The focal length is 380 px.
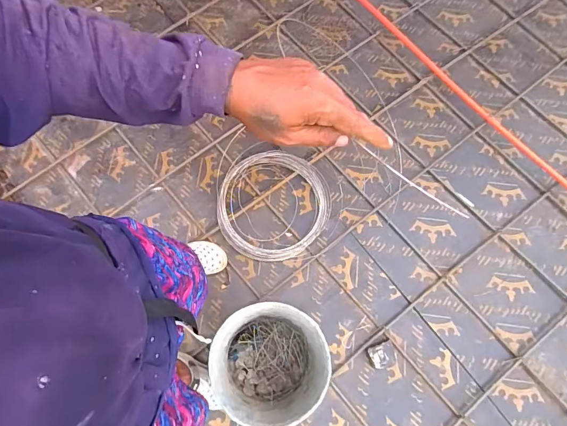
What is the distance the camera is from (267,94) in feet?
1.107

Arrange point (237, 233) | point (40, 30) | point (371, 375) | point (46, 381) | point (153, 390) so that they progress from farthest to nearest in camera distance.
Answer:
point (237, 233) > point (371, 375) > point (153, 390) > point (40, 30) > point (46, 381)

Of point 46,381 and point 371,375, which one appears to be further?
point 371,375

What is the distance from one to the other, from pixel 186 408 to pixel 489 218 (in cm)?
126.7

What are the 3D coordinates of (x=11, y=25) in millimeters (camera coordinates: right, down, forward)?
(-216, -149, 289)

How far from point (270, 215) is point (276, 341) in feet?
1.515

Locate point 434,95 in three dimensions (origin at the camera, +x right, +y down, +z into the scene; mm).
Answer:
(629, -491, 1620)

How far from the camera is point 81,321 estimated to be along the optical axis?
10.75 inches

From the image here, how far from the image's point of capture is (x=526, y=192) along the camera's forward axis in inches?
58.41

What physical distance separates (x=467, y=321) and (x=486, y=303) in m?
0.095

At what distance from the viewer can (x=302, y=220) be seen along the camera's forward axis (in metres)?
1.438

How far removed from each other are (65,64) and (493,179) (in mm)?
1553

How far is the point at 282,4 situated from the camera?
173.0 cm

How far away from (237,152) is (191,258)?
31.06 inches

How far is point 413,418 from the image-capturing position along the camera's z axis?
4.084 ft

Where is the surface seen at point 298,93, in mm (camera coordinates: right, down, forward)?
(13, -107, 339)

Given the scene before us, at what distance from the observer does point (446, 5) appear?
176.6 centimetres

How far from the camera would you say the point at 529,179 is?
1.497 meters

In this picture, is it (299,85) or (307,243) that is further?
(307,243)

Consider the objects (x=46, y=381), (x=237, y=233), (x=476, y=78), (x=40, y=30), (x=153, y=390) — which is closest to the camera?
(x=46, y=381)

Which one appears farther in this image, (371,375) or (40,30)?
(371,375)

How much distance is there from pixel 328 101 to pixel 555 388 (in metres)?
1.424

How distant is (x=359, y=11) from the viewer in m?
1.735
